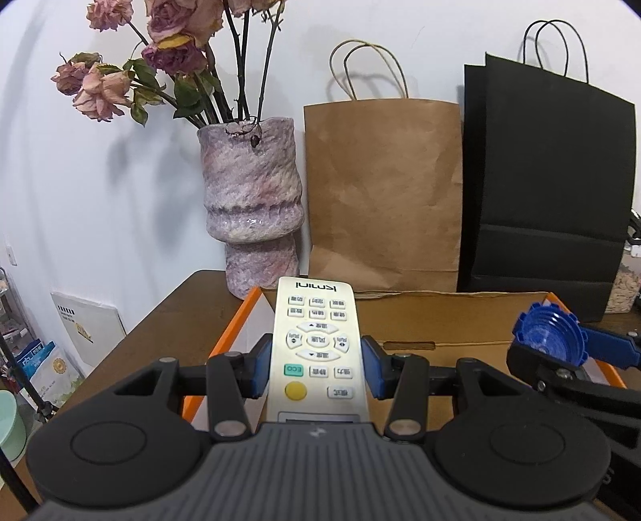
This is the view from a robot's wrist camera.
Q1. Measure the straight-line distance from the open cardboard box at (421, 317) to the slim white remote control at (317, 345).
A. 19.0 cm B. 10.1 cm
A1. A.

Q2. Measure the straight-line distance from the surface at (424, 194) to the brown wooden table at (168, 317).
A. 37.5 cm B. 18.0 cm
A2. A.

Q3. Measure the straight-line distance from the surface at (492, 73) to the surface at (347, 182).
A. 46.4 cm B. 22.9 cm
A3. B.

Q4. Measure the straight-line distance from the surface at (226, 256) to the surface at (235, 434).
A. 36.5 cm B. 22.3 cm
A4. A.

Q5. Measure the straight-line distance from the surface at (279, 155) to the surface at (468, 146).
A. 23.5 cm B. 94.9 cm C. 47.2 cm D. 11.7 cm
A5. A.

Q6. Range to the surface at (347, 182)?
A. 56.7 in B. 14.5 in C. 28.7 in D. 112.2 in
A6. B.

